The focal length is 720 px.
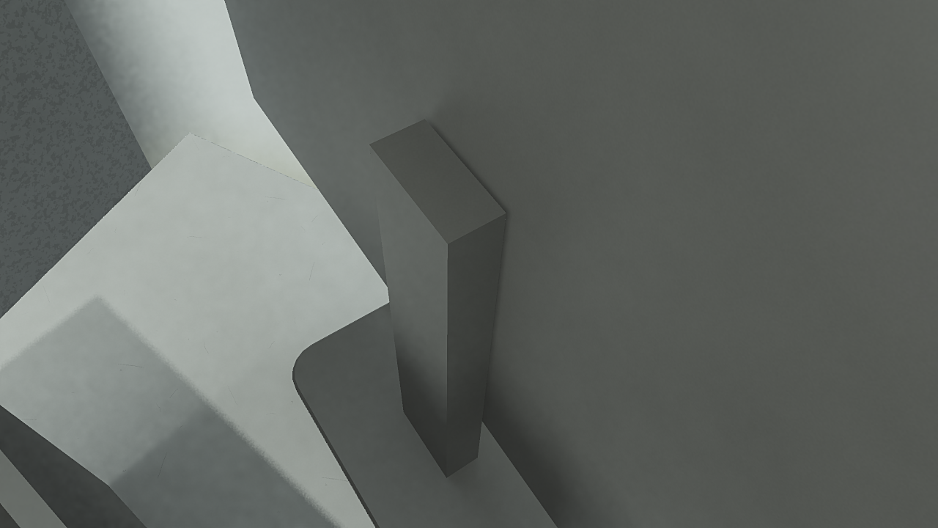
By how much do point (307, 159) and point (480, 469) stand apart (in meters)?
0.246

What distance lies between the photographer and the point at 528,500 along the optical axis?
1.535 ft

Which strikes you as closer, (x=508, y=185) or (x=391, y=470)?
(x=508, y=185)

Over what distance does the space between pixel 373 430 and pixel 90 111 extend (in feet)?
1.407

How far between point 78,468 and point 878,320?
0.426 metres

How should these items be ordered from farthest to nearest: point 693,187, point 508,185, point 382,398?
point 382,398
point 508,185
point 693,187

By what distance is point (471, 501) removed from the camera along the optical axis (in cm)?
46.6

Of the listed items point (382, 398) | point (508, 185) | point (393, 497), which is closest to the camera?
point (508, 185)

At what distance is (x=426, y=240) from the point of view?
269 mm

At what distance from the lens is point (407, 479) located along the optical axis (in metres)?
0.473

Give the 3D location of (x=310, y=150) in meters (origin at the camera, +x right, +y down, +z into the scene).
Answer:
(-0.108, -0.077, 0.489)

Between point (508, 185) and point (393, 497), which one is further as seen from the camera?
point (393, 497)

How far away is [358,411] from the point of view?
498 mm

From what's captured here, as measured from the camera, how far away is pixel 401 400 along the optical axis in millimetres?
503

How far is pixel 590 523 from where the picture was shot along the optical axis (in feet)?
1.135

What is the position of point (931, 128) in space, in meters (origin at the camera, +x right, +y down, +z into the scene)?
(0.071, -0.021, 0.111)

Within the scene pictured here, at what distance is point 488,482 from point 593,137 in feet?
1.100

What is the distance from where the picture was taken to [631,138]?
176 mm

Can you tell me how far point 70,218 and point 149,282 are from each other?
21.0 centimetres

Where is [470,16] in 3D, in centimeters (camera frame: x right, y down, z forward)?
(0.0, -7.5, 21.6)

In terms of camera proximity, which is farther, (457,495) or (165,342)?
(165,342)

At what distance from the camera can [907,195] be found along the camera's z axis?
11.9 cm

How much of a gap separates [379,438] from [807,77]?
411mm
